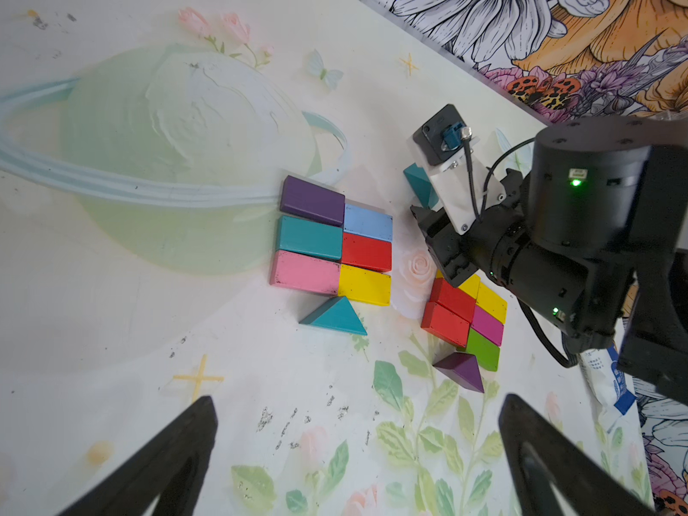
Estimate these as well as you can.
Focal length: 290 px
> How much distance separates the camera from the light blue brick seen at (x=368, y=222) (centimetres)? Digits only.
30.1
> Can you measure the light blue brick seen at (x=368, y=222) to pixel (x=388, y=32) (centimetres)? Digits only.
27.7
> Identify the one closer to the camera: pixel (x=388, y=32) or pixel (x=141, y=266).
pixel (x=141, y=266)
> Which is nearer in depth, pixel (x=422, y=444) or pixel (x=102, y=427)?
pixel (x=102, y=427)
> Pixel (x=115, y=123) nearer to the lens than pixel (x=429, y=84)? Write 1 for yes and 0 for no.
1
